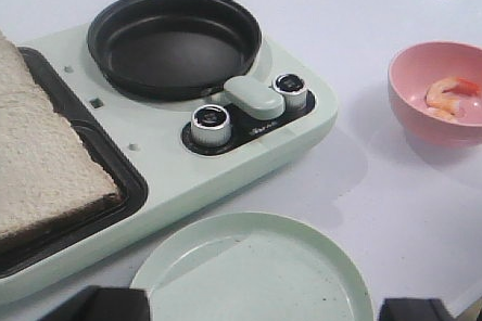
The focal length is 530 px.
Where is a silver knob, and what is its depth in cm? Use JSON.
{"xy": [211, 128], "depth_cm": 43.2}
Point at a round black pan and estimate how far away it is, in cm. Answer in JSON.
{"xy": [163, 43], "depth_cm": 54.6}
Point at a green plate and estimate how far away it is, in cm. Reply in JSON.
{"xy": [262, 306], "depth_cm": 41.4}
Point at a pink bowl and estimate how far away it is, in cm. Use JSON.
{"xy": [423, 63], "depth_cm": 56.7}
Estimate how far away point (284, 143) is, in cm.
45.8
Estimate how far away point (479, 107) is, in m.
0.566
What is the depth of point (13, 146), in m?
0.371
